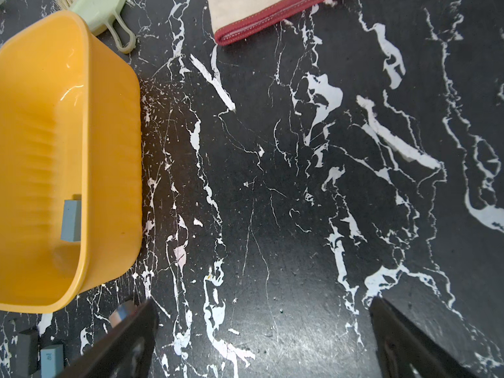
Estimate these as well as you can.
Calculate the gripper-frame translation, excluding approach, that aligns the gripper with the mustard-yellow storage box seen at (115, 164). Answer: Translate 136 mm to the left and 17 mm up.
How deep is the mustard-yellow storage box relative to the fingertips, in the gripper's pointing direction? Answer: 119 mm in the pointing direction.
